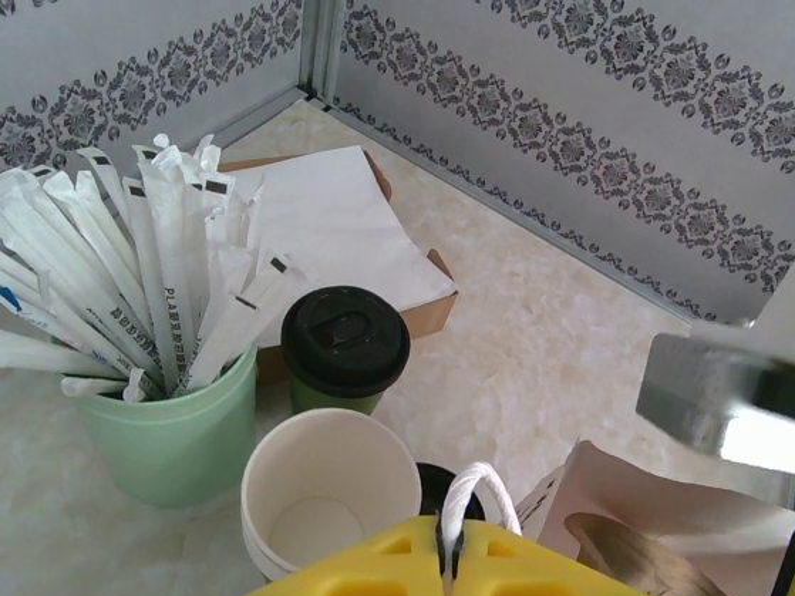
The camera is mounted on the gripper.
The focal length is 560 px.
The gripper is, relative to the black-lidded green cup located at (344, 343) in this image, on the right.
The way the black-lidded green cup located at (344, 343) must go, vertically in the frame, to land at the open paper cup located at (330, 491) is down.
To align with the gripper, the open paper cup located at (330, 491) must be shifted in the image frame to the right.
